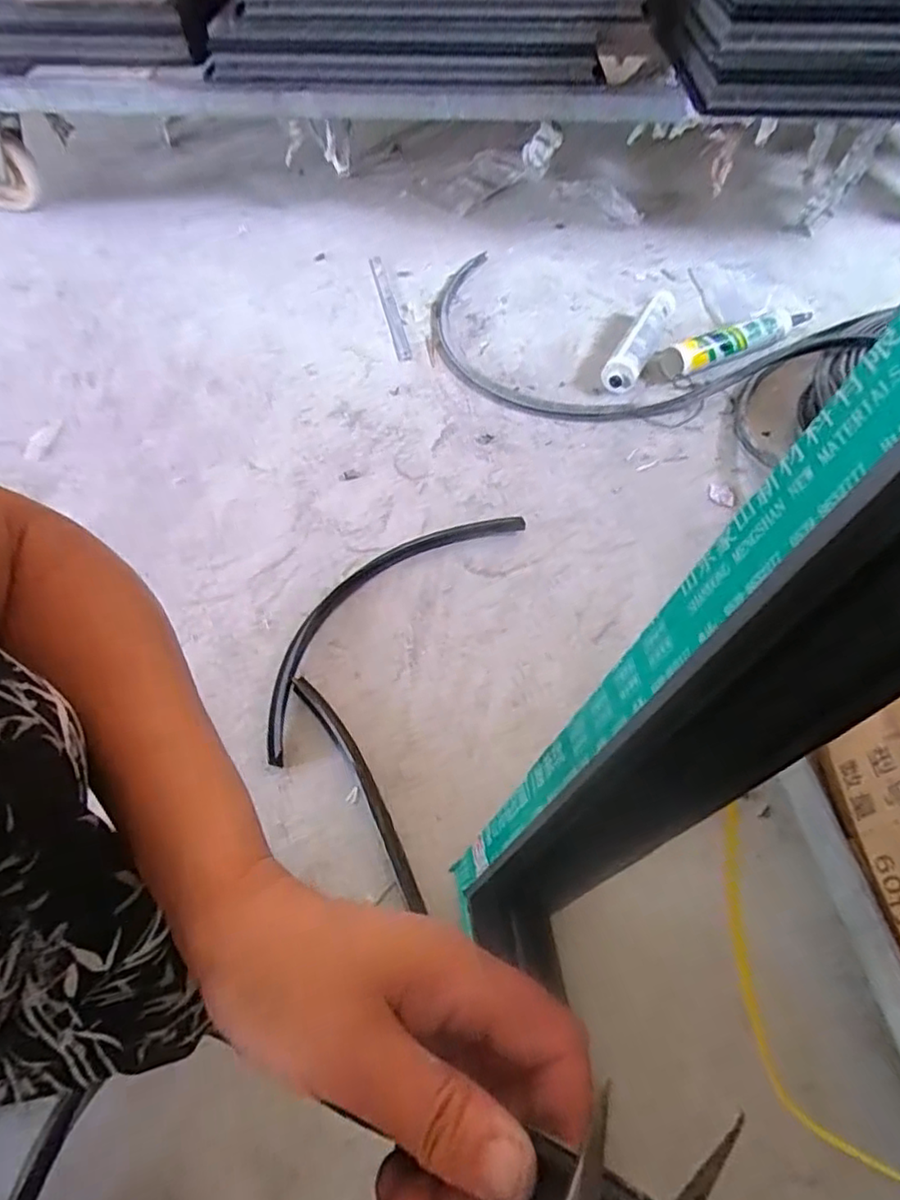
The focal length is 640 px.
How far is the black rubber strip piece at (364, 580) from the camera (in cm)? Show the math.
Endpoints: (267, 762), (520, 516)
True size: about 38.8 cm
Size in pixels = sqrt((520 - 267)^2 + (762 - 516)^2) = 353 px
Depth = focal length * true size / size in pixels = 640 * 38.8 / 353 = 70.3 cm
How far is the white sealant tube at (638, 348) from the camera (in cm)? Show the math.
Endpoints: (674, 295), (607, 392)
True size: about 17.8 cm
Size in pixels = sqrt((674 - 607)^2 + (392 - 295)^2) = 118 px
Depth = focal length * true size / size in pixels = 640 * 17.8 / 118 = 96.5 cm
